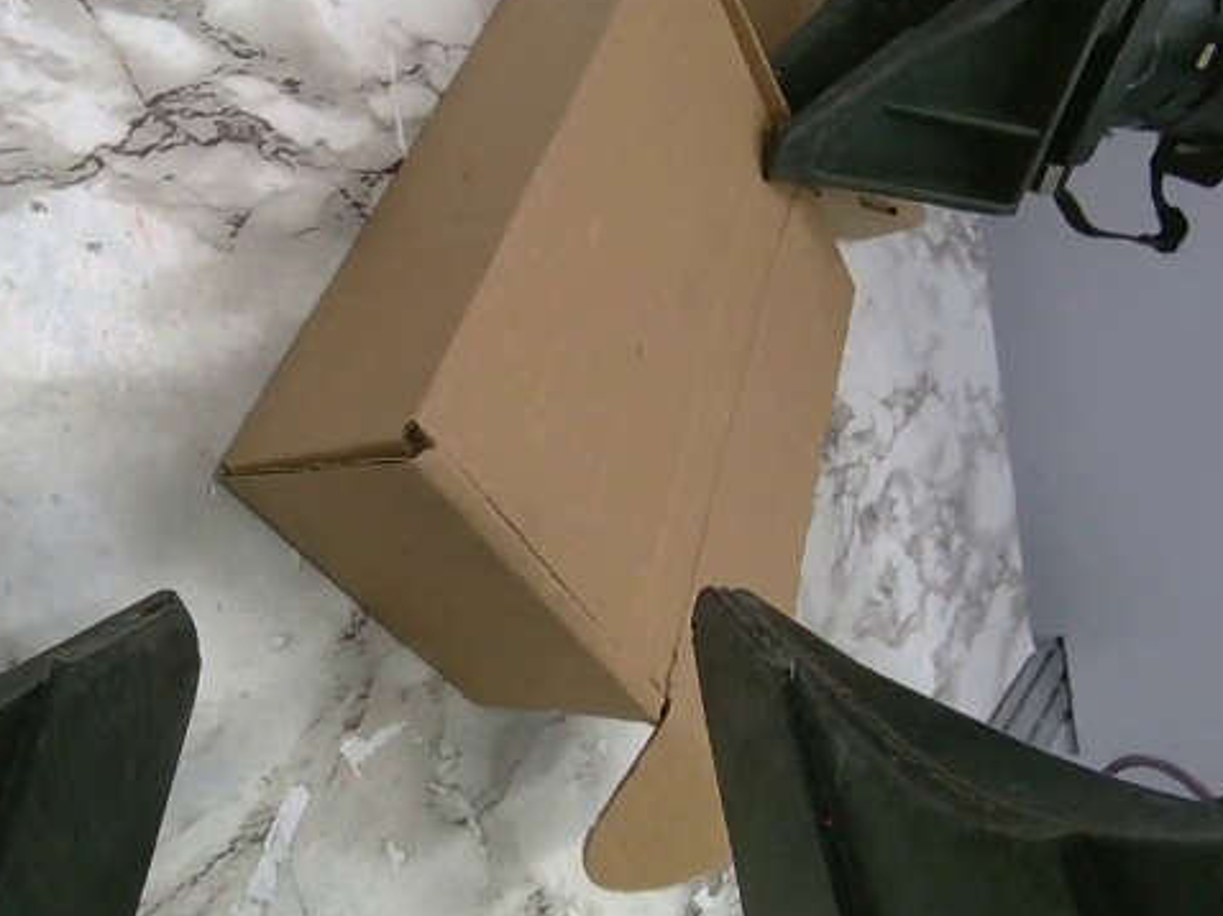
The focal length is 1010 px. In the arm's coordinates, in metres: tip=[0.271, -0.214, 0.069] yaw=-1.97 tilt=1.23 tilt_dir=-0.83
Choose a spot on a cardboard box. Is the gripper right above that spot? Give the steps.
Cardboard box: pixel (543, 415)
Where the gripper would land: (208, 618)
Error right in the picture ≈ 0.034 m
Error up in the picture ≈ 0.036 m
Picture right, in the arm's axes = (cos(yaw), sin(yaw)) = (cos(-1.97), sin(-1.97)) = (-0.389, -0.921)
Picture up, in the arm's axes = (-sin(yaw), cos(yaw)) = (0.921, -0.389)
Move = error right · picture right + error up · picture up = 0.034 · (-0.389, -0.921) + 0.036 · (0.921, -0.389) = (0.020, -0.045) m
Goal = tip + move = (0.271, -0.214) + (0.020, -0.045) = (0.291, -0.259) m
Distance to move = √(0.020² + (-0.045)²) = 0.049 m
Lined up (within 0.02 m)? 0.049 ≥ 0.02, so no
